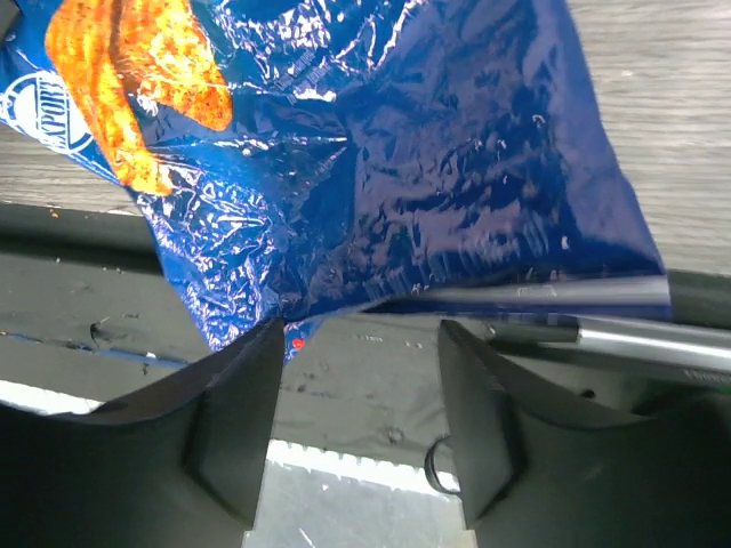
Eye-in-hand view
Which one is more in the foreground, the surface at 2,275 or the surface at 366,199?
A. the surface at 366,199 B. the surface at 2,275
A
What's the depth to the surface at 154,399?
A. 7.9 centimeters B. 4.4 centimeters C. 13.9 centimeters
A
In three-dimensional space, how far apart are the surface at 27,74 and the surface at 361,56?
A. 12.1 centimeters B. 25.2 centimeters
A
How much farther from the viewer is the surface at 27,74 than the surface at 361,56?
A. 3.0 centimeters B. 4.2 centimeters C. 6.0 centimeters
A
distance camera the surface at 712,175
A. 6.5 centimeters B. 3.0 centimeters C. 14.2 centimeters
C
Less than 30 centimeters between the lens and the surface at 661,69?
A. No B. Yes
B
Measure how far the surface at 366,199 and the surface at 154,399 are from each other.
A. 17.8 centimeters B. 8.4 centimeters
B
